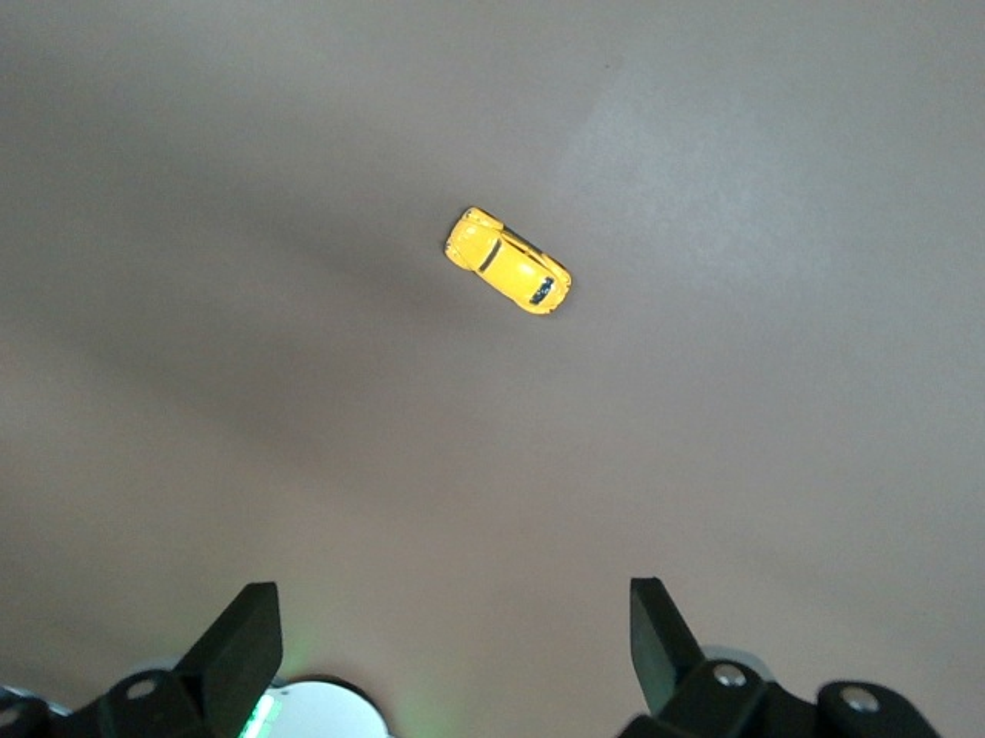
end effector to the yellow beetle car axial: 12.4in
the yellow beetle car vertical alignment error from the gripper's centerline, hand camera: up: 4.8in
